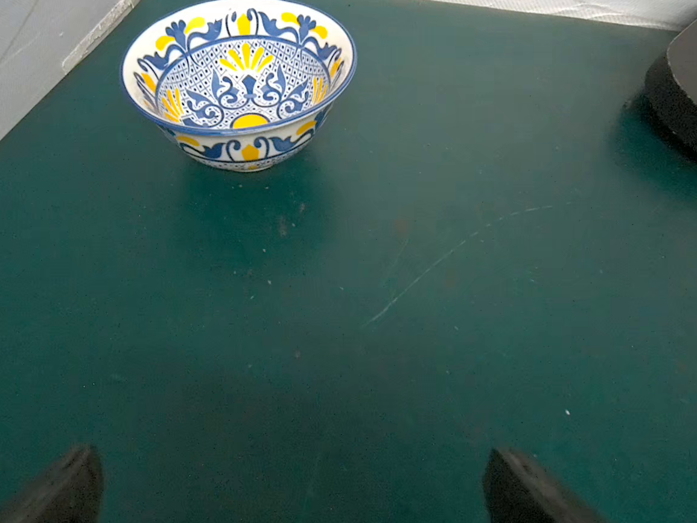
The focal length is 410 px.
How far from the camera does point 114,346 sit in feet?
0.546

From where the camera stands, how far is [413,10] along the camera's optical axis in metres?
0.360

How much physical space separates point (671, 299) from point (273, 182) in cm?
20.1

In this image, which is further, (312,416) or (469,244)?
(469,244)

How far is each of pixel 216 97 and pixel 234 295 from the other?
123 mm

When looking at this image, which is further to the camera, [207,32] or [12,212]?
[207,32]

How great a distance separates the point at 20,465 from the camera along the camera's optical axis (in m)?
0.137

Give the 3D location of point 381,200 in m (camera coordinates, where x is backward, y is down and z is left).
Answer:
(-0.229, -0.032, -0.016)

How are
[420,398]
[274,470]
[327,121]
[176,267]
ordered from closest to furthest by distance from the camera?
1. [274,470]
2. [420,398]
3. [176,267]
4. [327,121]

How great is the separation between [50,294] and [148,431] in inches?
3.33

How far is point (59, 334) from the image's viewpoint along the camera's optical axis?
16.6 centimetres

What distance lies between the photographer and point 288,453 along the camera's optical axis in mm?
152

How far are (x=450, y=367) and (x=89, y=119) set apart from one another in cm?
26.3

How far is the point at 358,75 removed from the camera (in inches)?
11.72

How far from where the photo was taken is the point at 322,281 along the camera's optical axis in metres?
0.195

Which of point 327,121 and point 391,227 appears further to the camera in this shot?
point 327,121

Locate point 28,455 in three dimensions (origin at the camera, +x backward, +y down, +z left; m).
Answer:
(-0.140, 0.068, 0.120)

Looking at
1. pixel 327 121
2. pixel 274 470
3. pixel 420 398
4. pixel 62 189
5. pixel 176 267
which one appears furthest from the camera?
pixel 327 121

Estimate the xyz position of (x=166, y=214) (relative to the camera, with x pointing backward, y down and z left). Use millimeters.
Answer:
(-210, -25, 101)

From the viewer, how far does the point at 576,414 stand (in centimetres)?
17.4

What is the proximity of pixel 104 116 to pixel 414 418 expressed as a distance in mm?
258

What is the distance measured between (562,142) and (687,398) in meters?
0.149

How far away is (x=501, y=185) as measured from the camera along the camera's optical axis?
0.243 m
